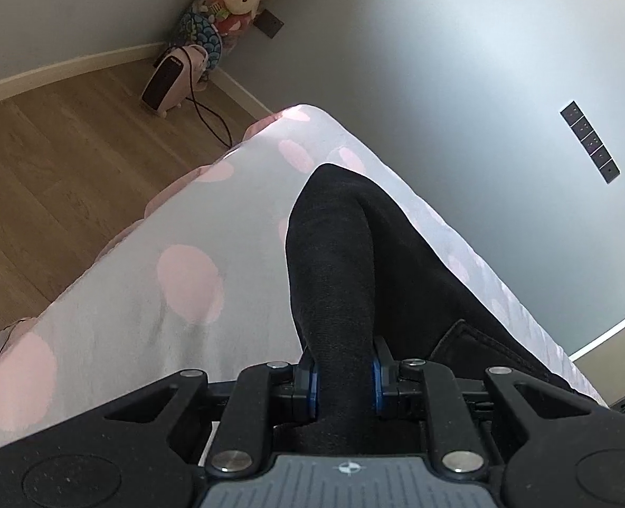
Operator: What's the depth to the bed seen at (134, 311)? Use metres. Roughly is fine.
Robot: 0.25 m
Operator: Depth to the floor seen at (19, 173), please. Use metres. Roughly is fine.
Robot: 0.73 m
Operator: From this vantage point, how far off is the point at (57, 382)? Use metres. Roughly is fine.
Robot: 0.18 m
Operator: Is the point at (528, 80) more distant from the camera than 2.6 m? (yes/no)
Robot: No
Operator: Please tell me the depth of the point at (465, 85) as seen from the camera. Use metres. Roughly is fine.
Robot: 1.40 m
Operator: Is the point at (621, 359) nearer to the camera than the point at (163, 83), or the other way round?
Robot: The point at (163, 83)
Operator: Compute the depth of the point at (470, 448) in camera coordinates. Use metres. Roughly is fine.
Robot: 0.06 m
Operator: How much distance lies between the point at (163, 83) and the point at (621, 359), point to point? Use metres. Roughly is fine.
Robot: 2.64 m
